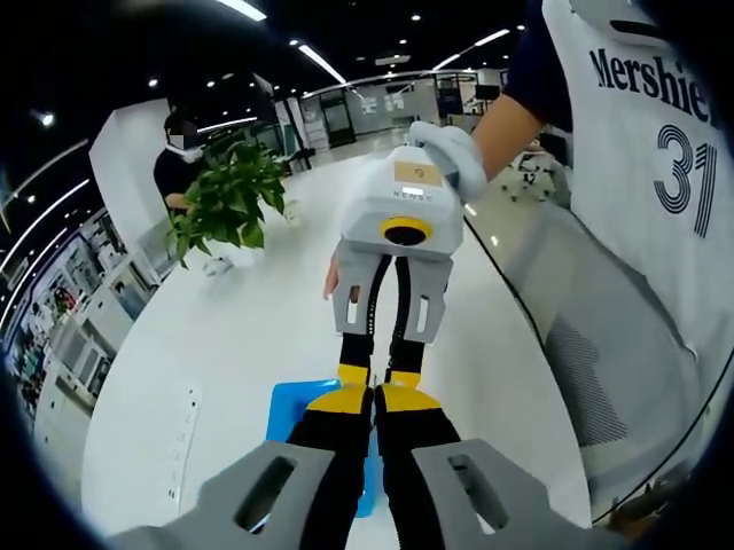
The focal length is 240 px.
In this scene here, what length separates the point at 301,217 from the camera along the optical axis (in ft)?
2.86

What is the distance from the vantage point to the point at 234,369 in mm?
374

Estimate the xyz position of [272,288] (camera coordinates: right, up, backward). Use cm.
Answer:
(-23.6, -2.6, -54.8)

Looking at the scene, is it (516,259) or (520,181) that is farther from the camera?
(520,181)

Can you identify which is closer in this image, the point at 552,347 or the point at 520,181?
the point at 552,347

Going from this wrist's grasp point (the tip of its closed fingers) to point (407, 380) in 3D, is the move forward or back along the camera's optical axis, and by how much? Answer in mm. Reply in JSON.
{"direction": "forward", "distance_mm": 38}

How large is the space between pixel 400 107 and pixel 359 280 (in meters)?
6.57

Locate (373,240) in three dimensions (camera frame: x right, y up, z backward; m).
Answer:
(0.001, 0.023, -0.146)

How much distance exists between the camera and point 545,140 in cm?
264.1

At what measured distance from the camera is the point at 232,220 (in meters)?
0.52

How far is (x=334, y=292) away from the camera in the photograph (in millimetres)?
171

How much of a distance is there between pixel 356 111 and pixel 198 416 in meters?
6.68

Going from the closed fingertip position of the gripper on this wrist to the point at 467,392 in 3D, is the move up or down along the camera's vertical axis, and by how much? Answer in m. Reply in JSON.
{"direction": "down", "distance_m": 0.090}

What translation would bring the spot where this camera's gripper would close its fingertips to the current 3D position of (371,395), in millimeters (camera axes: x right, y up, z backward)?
(-4, 3, 11)

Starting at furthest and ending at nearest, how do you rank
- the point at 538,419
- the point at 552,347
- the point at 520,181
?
the point at 520,181 → the point at 552,347 → the point at 538,419

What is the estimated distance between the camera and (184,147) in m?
0.96

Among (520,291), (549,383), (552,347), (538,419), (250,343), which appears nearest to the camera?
(538,419)

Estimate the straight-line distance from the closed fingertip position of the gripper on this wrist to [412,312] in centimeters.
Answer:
6.5

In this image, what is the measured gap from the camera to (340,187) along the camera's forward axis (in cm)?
107.2

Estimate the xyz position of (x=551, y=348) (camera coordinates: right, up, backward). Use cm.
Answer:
(28.2, -11.2, -29.2)

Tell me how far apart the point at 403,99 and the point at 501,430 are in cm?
669.4

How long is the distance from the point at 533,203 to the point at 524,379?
2515 mm

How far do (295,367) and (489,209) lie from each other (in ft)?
7.77

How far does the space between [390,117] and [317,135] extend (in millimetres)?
2008

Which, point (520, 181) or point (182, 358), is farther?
point (520, 181)

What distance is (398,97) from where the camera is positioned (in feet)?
16.11

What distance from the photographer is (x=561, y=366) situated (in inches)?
10.30
